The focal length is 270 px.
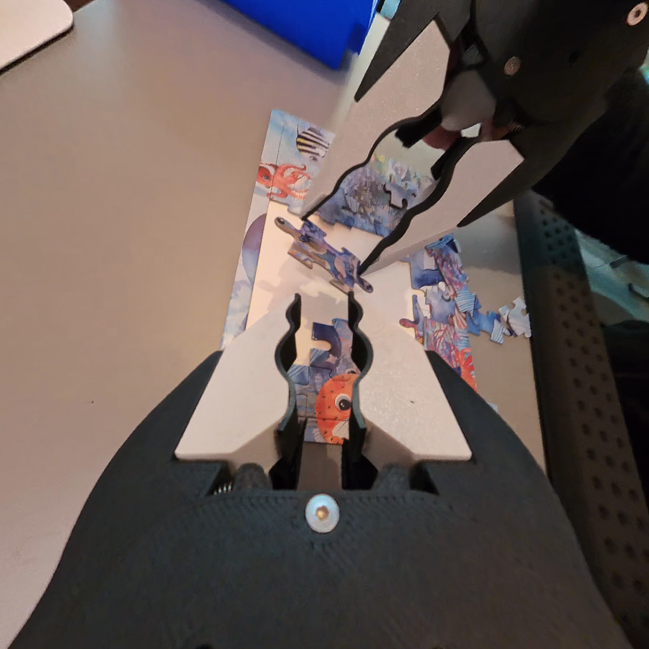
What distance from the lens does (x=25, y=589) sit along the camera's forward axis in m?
0.11

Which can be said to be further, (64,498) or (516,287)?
(516,287)

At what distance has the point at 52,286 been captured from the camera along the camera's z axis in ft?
0.50

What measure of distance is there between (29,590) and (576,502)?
341mm

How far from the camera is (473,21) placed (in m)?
0.11

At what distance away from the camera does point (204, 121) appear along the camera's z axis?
0.23m

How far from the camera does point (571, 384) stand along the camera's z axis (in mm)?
260

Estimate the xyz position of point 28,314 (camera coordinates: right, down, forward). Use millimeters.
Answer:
(-157, -5, 144)

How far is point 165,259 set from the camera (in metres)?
0.18

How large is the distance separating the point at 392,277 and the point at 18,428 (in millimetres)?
258

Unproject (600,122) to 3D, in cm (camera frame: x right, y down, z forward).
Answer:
(22.5, -16.5, 22.2)

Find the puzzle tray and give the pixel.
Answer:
(270,281)

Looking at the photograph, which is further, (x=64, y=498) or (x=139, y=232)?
(x=139, y=232)

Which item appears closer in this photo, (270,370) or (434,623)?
(434,623)

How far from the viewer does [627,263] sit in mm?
2290

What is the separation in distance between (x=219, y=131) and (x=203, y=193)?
0.07 meters

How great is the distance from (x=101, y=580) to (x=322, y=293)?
18.9 cm

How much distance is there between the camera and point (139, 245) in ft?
0.58
